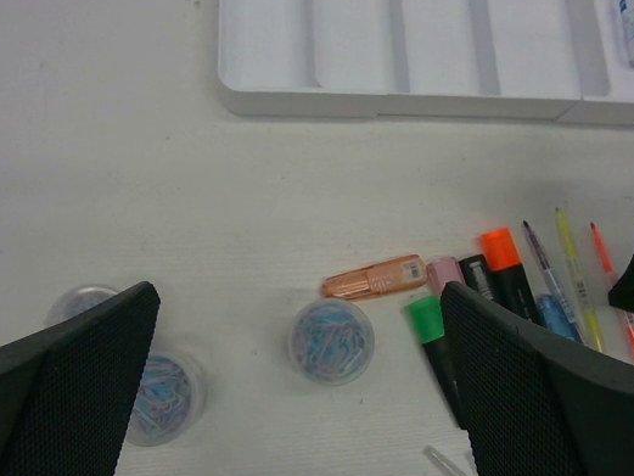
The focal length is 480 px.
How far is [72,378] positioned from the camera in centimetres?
9.8

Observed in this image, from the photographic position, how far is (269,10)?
1.404 ft

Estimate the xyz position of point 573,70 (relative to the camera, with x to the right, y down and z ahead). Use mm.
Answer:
(246, -161, 449)

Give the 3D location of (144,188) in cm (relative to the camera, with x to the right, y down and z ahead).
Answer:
(-14.0, -4.0, 38.3)

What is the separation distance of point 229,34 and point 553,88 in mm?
303

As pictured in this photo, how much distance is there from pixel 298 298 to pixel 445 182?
164mm

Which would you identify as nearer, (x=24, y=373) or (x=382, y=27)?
(x=24, y=373)

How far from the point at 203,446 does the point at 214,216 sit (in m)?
0.175

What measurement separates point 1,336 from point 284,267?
0.704ft

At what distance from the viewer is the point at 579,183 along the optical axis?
0.429 m

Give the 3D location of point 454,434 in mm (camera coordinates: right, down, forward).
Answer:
(107, 153, 367)

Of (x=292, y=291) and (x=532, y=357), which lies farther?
(x=292, y=291)

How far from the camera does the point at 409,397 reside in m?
0.370

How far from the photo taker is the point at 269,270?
38.0 centimetres

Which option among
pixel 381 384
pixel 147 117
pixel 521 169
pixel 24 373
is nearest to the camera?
pixel 24 373

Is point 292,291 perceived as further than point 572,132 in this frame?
No

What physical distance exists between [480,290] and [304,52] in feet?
0.836

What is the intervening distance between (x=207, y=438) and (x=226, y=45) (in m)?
0.323

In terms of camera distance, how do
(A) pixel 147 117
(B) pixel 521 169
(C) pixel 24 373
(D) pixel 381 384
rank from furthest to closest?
(B) pixel 521 169
(A) pixel 147 117
(D) pixel 381 384
(C) pixel 24 373

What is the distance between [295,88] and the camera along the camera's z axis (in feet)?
1.224

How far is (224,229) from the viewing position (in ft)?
1.256

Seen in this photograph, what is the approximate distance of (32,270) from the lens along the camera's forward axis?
35.9 centimetres

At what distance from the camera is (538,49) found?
1.477 ft
